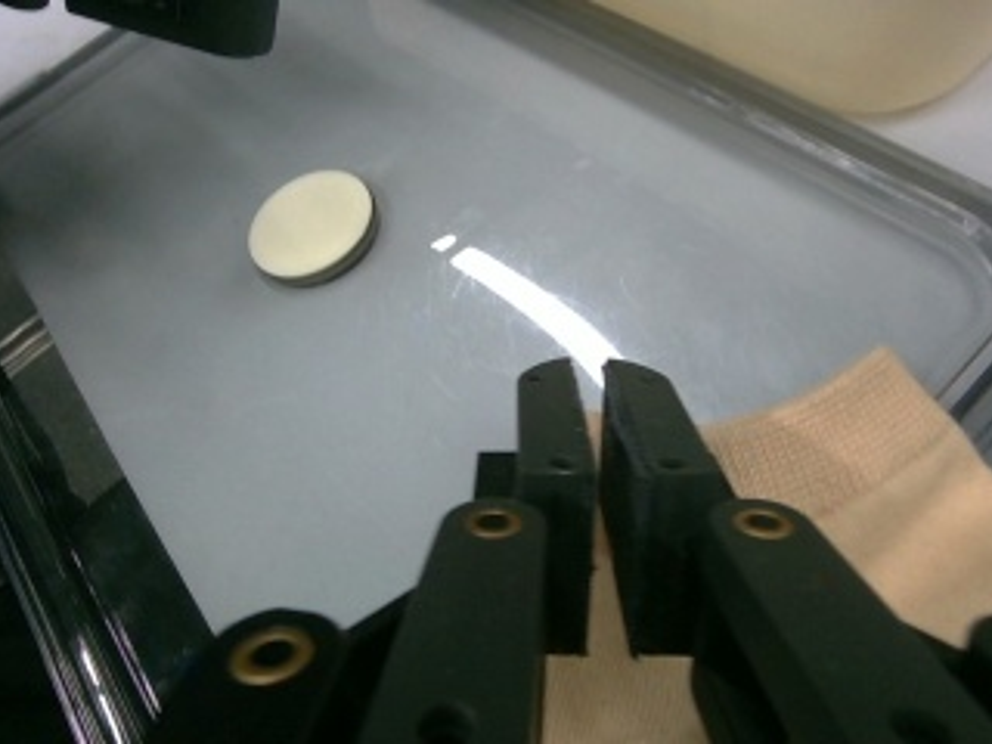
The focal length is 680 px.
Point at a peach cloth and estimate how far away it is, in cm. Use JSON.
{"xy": [968, 550], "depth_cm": 10.1}
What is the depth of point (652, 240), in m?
0.156
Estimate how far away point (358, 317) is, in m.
0.164
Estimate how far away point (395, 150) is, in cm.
19.0
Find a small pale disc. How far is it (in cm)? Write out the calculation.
Position in the image: (317, 221)
Edges: (252, 249), (373, 208)
Size in pixels = sqrt((373 - 252)**2 + (249 - 208)**2) = 128 px
Real size ~ 3.4 cm
Depth = focal length * real size / size in pixels = 680 * 3.4 / 128 = 18.1 cm
